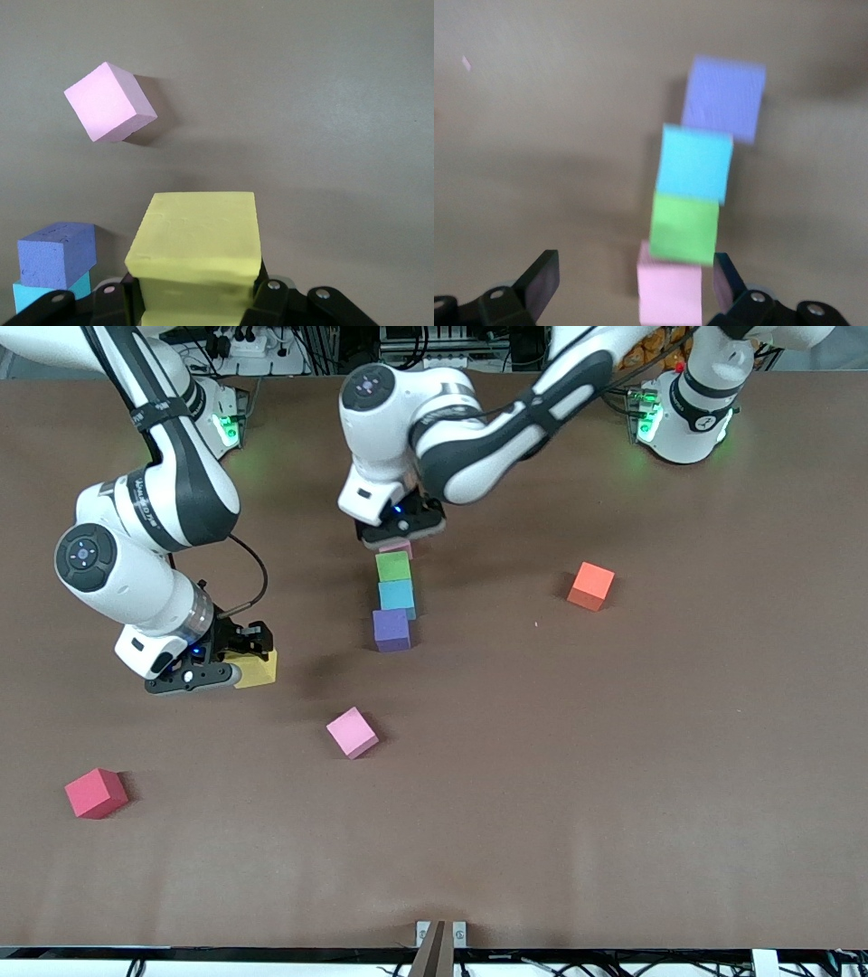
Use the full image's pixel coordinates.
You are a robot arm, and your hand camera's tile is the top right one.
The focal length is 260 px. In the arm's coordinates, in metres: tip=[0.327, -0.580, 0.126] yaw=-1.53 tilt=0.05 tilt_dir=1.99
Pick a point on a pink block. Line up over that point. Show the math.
Pink block: pixel (671, 294)
Spot straight below the gripper: (649, 209)
Gap right in the picture ≈ 0.022 m
Gap up in the picture ≈ -0.057 m
Picture right, in the arm's axes = (cos(yaw), sin(yaw)) = (cos(-1.53), sin(-1.53)) = (0.041, -0.999)
Picture up, in the arm's axes = (-sin(yaw), cos(yaw)) = (0.999, 0.041)
Move = gap right × picture right + gap up × picture up = 0.022 × (0.041, -0.999) + (-0.057) × (0.999, 0.041) = (-0.056, -0.024) m
Goal = tip + move = (0.327, -0.580) + (-0.056, -0.024) = (0.271, -0.604) m
Distance to move = √((-0.056)² + (-0.024)²) = 0.061 m
Already lined up (within 0.02 m)? 0.061 ≥ 0.02, so no
